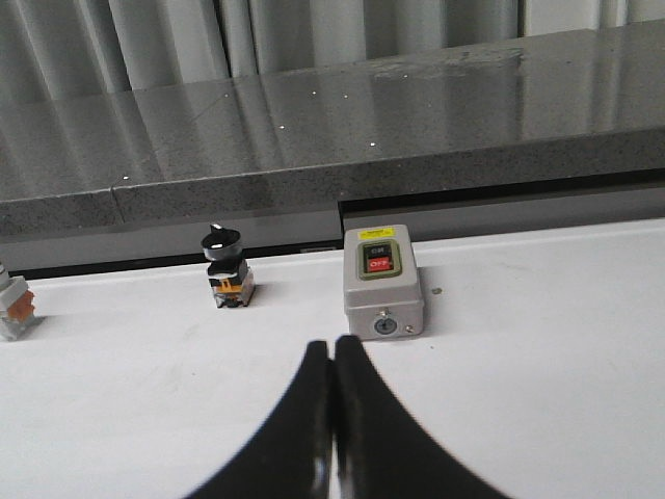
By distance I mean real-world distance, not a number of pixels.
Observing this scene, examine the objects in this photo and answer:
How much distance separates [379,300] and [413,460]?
30.9 centimetres

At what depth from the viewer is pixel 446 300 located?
427 millimetres

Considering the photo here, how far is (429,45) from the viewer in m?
1.060

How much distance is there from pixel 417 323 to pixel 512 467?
123 mm

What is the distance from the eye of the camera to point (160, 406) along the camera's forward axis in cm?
36.6

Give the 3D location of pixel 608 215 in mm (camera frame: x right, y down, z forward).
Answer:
(272, -21, 502)

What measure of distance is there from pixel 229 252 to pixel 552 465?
0.284m

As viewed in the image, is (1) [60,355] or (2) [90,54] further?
(2) [90,54]

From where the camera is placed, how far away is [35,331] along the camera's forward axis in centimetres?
47.7

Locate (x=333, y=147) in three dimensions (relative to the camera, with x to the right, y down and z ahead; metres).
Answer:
(0.004, -0.095, 0.540)

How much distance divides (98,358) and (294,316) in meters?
0.165

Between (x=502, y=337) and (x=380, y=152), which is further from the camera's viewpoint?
(x=380, y=152)

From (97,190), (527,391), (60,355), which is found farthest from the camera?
(97,190)

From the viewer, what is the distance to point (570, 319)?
0.385m

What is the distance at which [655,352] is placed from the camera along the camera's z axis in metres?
0.343

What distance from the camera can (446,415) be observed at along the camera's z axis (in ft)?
1.057

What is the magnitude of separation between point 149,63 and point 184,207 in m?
0.707

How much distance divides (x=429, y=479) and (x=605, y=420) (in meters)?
0.292

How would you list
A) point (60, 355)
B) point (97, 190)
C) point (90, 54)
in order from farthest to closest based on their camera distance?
point (90, 54), point (97, 190), point (60, 355)

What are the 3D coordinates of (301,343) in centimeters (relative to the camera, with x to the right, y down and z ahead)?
(-2.2, 8.4, 40.6)

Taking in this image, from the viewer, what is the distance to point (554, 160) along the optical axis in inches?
18.31

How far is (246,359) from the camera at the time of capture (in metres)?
0.399

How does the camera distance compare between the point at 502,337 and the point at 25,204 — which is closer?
the point at 502,337
